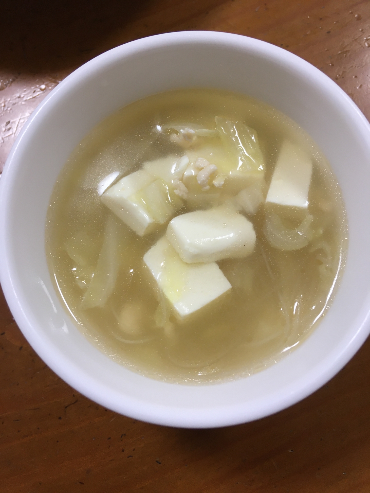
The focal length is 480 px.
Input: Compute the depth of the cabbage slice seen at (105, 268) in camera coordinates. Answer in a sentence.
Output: The distance between the lens and the cabbage slice seen at (105, 268) is 0.166 meters.
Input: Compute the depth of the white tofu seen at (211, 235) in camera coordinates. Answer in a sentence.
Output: The distance between the lens and the white tofu seen at (211, 235) is 0.161 meters.
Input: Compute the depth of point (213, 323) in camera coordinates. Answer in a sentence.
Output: The distance between the lens and point (213, 323) is 0.163 meters.
